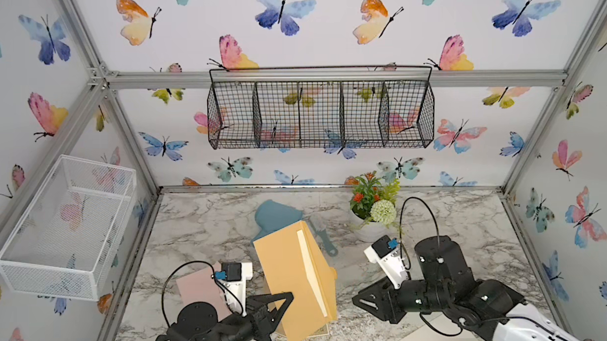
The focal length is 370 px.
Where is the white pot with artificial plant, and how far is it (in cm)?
(373, 212), 96.6 cm
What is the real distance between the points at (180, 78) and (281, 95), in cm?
26.1
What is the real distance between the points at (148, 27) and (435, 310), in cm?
88.7
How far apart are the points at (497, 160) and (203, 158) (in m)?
0.932
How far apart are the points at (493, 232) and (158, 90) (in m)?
1.047
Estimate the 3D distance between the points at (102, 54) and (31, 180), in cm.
40.7
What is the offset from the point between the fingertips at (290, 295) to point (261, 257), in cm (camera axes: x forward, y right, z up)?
-4.1, -5.0, 7.7
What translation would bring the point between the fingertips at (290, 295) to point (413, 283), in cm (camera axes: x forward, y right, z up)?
-5.4, 21.9, 3.2
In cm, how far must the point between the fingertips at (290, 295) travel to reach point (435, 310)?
26.1
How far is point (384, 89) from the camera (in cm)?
95.5
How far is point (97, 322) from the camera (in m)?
0.982
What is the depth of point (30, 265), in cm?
59.7
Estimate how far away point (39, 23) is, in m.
0.773
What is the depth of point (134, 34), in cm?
88.9
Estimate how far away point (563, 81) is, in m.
0.948
